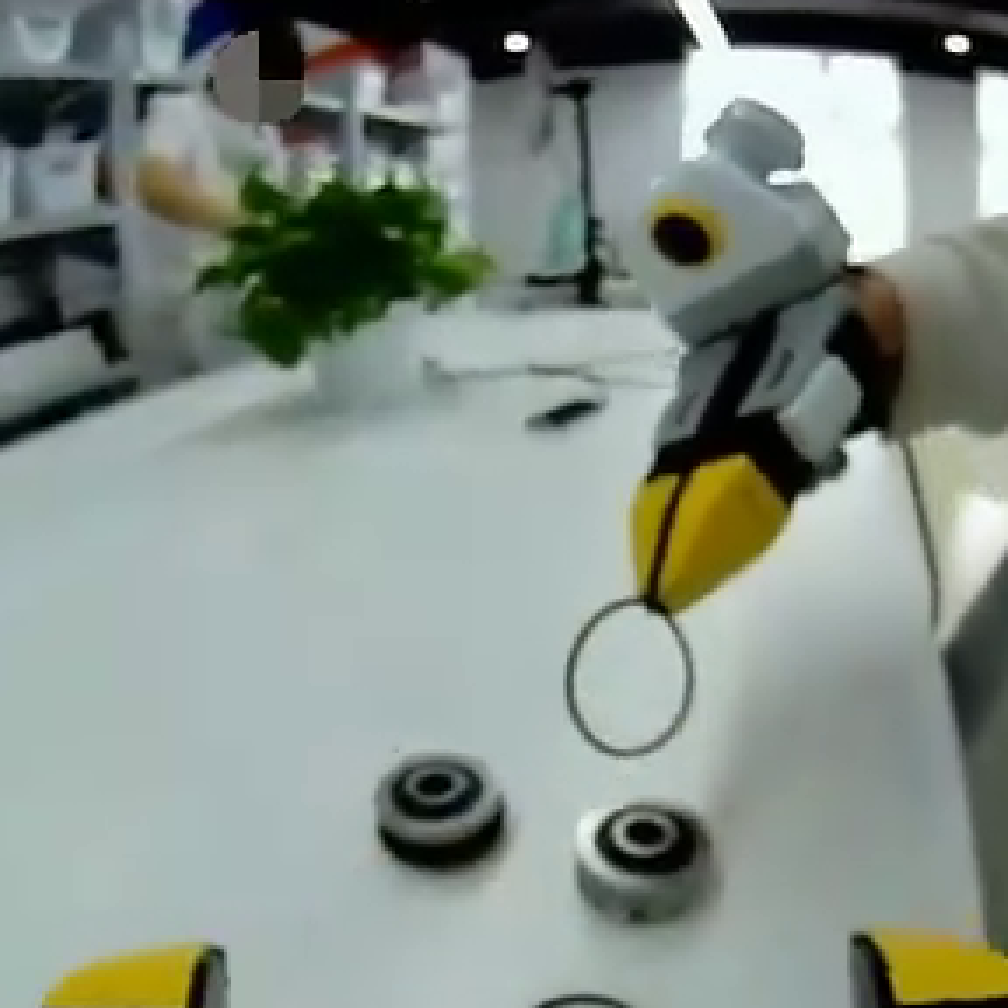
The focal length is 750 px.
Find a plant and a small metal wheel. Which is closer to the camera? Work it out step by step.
Plant: at (327, 260), depth ≈ 75.2 cm
Small metal wheel: at (435, 796), depth ≈ 23.3 cm
Comparison: 23.3 < 75.2
Closer: small metal wheel
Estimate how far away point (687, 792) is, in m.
0.26
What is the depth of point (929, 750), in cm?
26.7
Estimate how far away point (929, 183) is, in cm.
398.0
